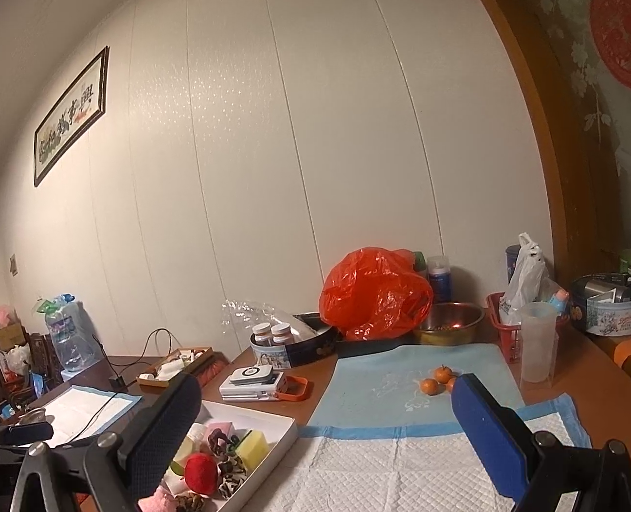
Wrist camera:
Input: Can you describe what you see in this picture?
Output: A cluttered brown table against a pale panelled wall holds a red bag, a metal bowl, small orange fruits, white padded sheets with blue edges and a white box of colourful soft items, with dark gripper jaws in the foreground.
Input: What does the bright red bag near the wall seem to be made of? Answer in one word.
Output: Plastic
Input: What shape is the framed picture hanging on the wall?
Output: A long rectangle
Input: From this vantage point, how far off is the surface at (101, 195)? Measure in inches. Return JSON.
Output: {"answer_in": 48.6}
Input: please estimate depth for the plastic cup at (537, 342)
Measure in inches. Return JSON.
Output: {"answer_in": 15.7}
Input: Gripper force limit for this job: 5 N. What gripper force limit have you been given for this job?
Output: 5 N
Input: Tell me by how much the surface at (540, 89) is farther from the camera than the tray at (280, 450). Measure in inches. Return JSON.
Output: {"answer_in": 7.4}
